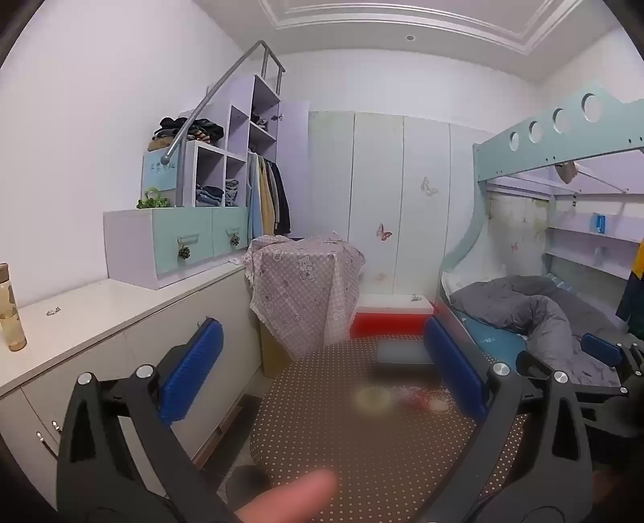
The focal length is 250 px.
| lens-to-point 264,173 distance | 1.49 m |
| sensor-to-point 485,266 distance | 1.77 m |
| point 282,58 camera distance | 1.77 m |
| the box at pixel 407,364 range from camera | 0.41 m |
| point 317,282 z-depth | 1.24 m |
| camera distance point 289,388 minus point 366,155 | -1.39 m |
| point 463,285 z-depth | 1.66 m |
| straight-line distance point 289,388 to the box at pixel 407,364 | 0.23 m |
